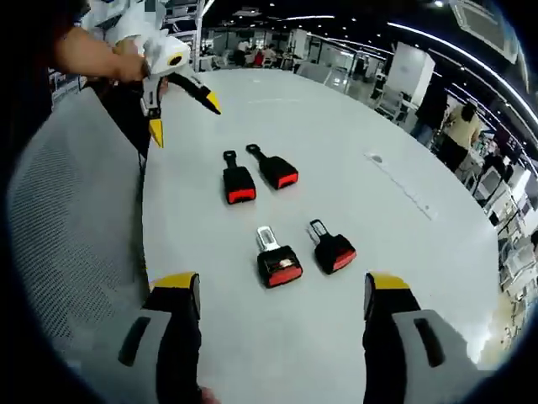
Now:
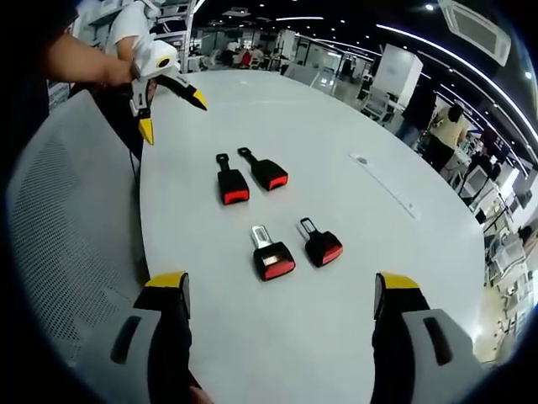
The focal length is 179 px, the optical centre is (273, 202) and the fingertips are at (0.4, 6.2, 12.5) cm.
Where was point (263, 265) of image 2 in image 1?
[267, 270]
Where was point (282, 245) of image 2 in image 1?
[289, 249]
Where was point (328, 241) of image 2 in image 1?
[340, 246]
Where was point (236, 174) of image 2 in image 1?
[243, 172]
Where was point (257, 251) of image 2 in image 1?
[262, 254]
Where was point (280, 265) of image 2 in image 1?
[286, 271]
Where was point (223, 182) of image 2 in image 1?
[228, 180]
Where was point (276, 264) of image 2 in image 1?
[283, 270]
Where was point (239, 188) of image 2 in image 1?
[245, 187]
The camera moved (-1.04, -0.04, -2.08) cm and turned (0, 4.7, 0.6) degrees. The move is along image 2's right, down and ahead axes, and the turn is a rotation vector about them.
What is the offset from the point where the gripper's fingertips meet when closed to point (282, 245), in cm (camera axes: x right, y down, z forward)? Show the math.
Match in image 1: (289, 249)
Lens distortion: small
With the camera's turn undone = (289, 249) rotated by (0, -4.7, -0.6) degrees = (275, 249)
Disparity in x = 275 - 282 = -7 px, too small to triangulate
Estimated depth ≈ 26.8 cm
Right of the camera = (x - centre x) × depth / focal length = (282 - 273) × 26.8 / 179 = 1.3 cm
Down from the camera = (y - centre y) × depth / focal length = (245 - 202) × 26.8 / 179 = 6.4 cm
Offset = (right, down, depth) - fingertips = (1.3, 6.4, 26.8) - (0.4, 6.2, 12.5) = (0.9, 0.2, 14.3) cm
Would closing now pinch that exact spot? no
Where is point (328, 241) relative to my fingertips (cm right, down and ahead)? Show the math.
Match in image 1: (340, 246)
Lens distortion: small
With the camera's turn undone = (340, 246) rotated by (0, -4.7, -0.6) degrees = (324, 244)
Disparity in x = 324 - 328 = -4 px, too small to triangulate
Estimated depth ≈ 28.3 cm
Right of the camera ≈ 9.1 cm
Down from the camera ≈ 6.6 cm
Offset = (right, down, depth) - fingertips = (9.1, 6.6, 28.3) - (0.4, 6.2, 12.5) = (8.7, 0.4, 15.8) cm
Would closing now pinch that exact spot? no
